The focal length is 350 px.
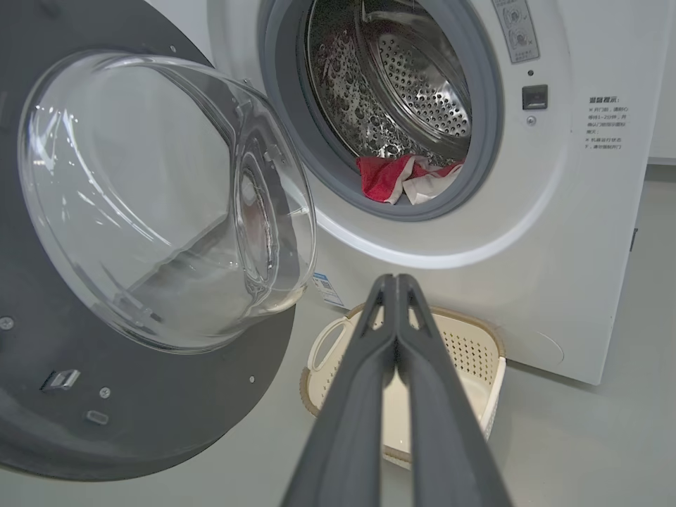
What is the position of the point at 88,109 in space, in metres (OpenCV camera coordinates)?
(-0.164, -0.094, 0.250)

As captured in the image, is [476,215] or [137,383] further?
[476,215]

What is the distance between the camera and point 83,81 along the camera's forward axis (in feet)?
0.823

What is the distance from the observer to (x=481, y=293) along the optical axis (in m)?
0.449

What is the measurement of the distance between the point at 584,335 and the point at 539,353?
0.270ft

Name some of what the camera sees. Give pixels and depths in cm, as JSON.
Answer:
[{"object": "cream basket", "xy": [480, 353], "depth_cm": 48.0}, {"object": "washing machine", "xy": [565, 232], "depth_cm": 32.4}]

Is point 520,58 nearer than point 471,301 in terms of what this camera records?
Yes

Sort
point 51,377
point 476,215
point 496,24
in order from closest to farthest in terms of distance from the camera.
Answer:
point 51,377 → point 496,24 → point 476,215

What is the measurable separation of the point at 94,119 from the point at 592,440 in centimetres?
63.1

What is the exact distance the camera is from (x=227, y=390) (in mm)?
352

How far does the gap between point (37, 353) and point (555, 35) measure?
40.5cm

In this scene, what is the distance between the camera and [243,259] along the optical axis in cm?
31.3

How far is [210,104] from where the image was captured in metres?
0.311

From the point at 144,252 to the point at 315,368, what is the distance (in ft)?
1.065

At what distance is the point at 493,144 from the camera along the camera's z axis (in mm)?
330

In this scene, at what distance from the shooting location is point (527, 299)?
40.8cm

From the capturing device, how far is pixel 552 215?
323 mm

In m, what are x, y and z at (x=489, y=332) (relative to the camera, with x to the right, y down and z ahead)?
(0.212, 0.111, 0.453)
